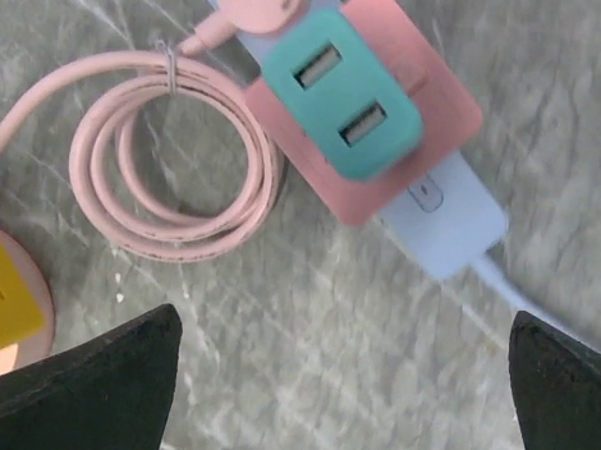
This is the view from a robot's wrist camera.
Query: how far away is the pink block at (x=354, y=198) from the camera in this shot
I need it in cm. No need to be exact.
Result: Somewhere near 19 cm.
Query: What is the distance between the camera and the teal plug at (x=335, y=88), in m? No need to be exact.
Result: Somewhere near 0.14 m.
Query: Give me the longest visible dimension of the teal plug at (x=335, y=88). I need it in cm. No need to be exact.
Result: Roughly 4 cm at its longest.
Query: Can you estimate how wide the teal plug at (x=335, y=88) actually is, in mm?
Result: It's about 25 mm across.
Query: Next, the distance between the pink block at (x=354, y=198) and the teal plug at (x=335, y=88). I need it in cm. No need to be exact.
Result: About 5 cm apart.
